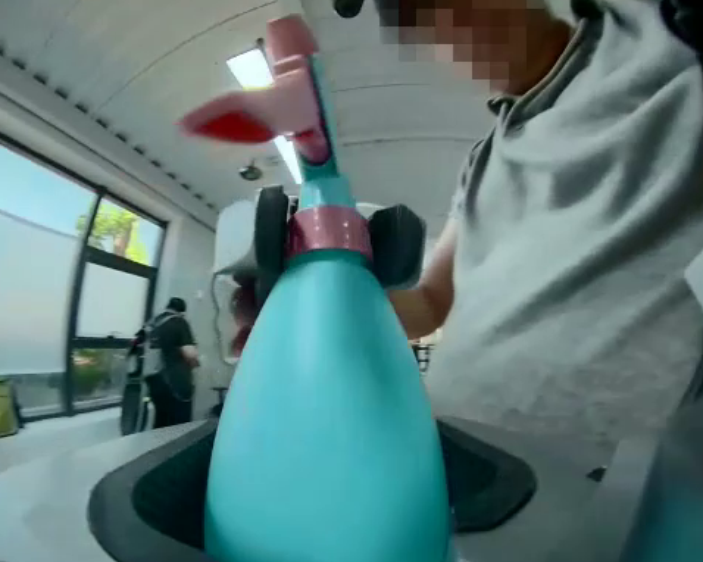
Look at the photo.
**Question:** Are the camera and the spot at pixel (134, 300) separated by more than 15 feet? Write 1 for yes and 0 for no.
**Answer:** 0

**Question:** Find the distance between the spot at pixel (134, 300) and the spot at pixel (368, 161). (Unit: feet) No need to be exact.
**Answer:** 10 feet

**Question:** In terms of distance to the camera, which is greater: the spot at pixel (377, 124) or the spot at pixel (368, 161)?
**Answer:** the spot at pixel (368, 161)

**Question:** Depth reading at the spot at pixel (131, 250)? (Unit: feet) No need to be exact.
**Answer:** 6 feet

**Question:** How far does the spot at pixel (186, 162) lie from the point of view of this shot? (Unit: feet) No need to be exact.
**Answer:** 6 feet

